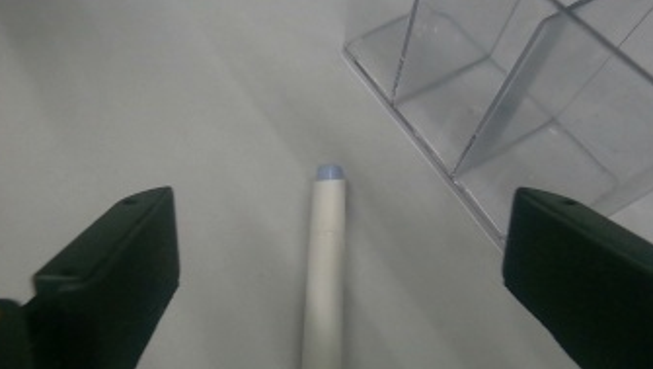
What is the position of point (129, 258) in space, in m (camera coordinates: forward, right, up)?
(0.067, -0.032, -0.012)

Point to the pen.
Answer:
[322, 280]

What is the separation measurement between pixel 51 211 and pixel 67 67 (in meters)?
0.08

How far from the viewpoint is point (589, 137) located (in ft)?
0.35

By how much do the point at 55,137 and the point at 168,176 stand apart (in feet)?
0.19

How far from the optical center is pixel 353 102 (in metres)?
0.19

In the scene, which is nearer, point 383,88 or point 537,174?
point 537,174

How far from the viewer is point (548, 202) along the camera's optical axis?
0.286 feet

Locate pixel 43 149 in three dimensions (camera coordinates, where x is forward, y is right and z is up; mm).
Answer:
(174, -122, 15)

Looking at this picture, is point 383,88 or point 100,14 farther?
point 100,14

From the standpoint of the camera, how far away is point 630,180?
0.10m

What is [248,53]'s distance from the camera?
20.3 cm

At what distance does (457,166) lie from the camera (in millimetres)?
168

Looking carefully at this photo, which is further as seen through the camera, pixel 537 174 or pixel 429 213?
pixel 429 213

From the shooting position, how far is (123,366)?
6.4 cm

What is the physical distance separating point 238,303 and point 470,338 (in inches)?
3.19

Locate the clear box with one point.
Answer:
(554,65)

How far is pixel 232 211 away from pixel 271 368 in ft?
0.19

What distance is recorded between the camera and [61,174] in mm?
169
